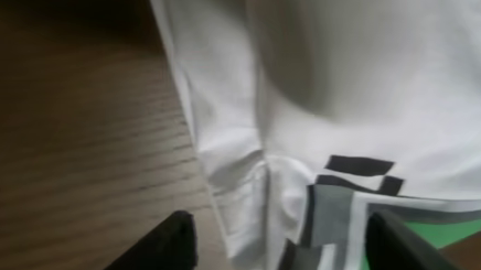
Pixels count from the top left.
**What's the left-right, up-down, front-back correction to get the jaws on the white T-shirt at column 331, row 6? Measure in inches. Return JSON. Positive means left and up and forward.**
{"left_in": -0.7, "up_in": 1.9, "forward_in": 2.2}

